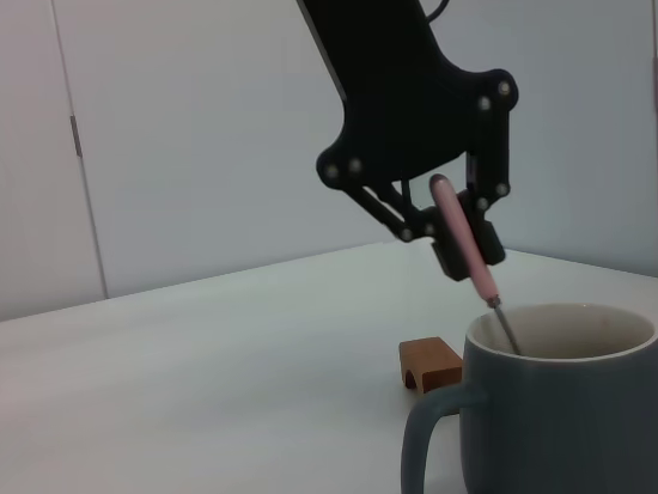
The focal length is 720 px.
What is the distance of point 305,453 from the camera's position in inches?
16.20

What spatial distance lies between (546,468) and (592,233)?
20.39 inches

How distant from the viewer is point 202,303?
78.3 centimetres

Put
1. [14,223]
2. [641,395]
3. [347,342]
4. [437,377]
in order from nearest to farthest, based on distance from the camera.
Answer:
[641,395]
[437,377]
[347,342]
[14,223]

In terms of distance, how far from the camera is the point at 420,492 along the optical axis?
0.286 meters

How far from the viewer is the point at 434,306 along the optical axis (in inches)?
26.36

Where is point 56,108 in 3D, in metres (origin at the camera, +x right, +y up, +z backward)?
(-0.301, 0.154, -0.821)

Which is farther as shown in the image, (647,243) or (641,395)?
(647,243)

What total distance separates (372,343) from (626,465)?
1.055 ft

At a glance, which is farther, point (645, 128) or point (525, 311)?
point (645, 128)

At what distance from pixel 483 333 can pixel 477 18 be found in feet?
1.929

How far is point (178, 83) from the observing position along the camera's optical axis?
0.868 meters

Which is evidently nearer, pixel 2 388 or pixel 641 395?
pixel 641 395

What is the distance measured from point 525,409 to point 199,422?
25.5 centimetres

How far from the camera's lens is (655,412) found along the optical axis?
27.7 cm

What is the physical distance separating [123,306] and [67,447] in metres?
0.358

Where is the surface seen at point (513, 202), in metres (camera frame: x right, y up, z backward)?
(0.216, 0.052, -0.841)

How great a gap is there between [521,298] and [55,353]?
42.4 cm

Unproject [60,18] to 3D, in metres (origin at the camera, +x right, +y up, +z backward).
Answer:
(-0.292, 0.250, -0.808)

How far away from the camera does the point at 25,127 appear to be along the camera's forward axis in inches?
31.96

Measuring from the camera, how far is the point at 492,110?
0.320 m

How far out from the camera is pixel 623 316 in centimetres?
31.9

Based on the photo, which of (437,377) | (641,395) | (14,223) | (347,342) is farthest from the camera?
(14,223)
